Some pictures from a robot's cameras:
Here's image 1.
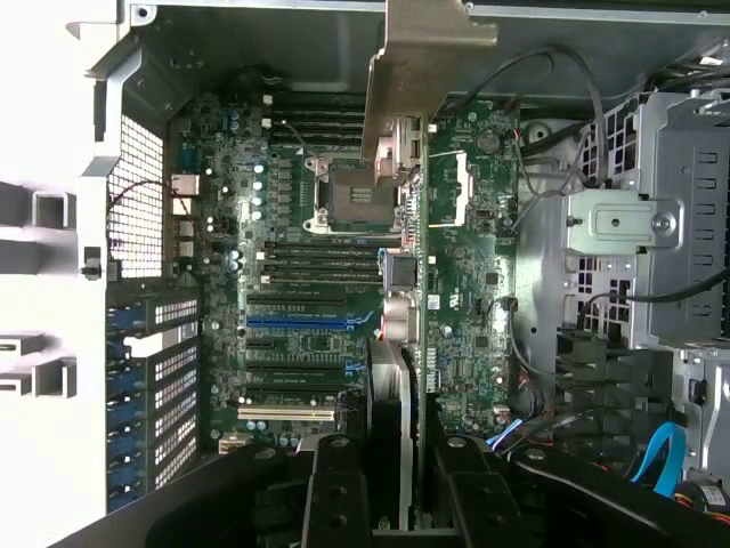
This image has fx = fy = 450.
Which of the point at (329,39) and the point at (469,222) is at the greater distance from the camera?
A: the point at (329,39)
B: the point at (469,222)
B
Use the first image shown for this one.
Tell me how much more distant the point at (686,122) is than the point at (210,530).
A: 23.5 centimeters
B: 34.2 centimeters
A
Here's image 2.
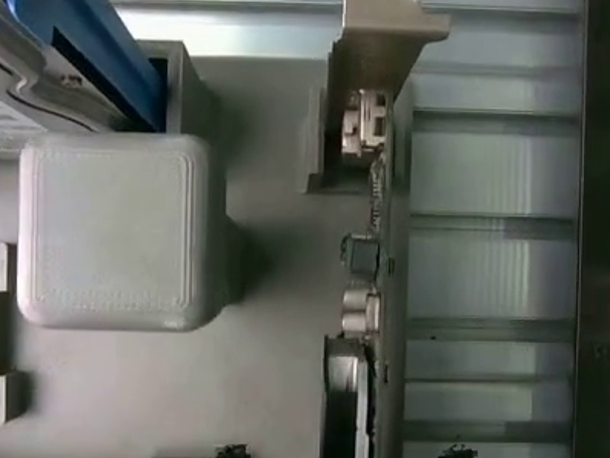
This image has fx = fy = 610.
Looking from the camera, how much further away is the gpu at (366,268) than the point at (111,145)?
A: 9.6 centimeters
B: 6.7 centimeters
B
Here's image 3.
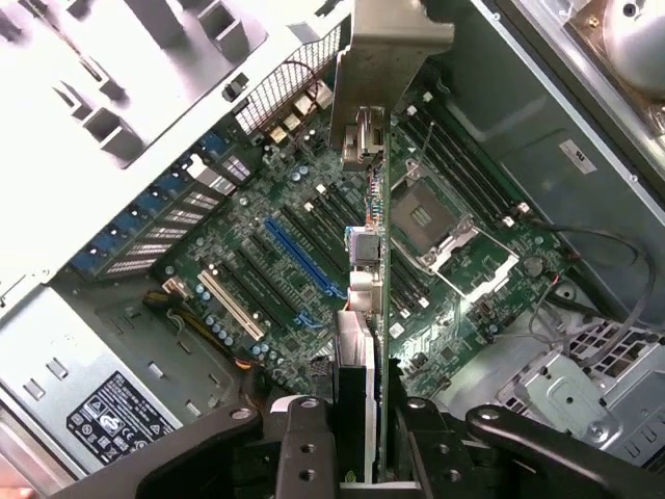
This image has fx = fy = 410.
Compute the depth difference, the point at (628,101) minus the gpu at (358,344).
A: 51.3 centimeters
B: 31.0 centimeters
B
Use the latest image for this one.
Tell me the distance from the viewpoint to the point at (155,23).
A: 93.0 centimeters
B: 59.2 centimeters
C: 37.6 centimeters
C
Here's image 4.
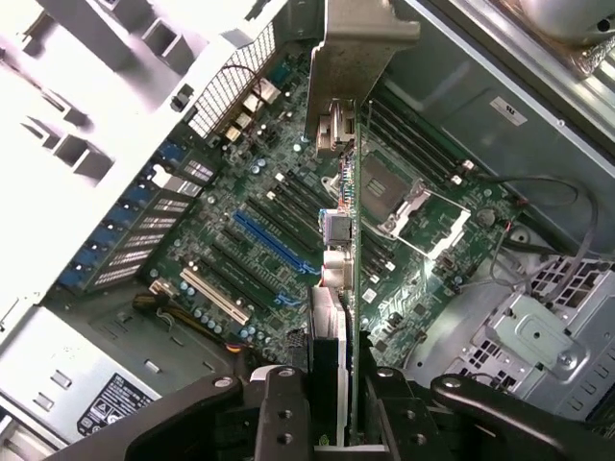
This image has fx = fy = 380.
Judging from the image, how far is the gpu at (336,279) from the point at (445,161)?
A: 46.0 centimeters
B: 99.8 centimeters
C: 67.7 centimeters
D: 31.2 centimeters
D
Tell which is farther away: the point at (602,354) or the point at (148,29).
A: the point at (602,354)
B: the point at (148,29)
B
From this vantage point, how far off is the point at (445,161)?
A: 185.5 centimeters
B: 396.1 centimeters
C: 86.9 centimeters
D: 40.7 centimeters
D
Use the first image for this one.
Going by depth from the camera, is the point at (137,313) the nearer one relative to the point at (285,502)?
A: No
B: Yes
A
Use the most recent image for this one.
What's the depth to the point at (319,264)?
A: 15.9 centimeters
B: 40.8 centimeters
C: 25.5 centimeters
B
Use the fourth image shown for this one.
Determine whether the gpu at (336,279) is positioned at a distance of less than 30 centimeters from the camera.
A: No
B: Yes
B
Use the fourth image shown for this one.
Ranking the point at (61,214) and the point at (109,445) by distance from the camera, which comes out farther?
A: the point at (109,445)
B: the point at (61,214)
B
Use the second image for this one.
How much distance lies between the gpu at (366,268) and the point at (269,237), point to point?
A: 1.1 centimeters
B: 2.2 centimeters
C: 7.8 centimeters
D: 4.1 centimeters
C
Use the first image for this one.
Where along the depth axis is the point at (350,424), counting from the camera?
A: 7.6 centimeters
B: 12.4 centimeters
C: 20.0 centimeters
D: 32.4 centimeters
B
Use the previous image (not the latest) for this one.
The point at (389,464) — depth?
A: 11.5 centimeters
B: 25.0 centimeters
A
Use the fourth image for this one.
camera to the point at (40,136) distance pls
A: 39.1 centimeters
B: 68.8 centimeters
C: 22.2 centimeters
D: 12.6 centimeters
A
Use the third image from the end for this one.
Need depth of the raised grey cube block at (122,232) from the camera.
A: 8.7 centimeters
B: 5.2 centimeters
A
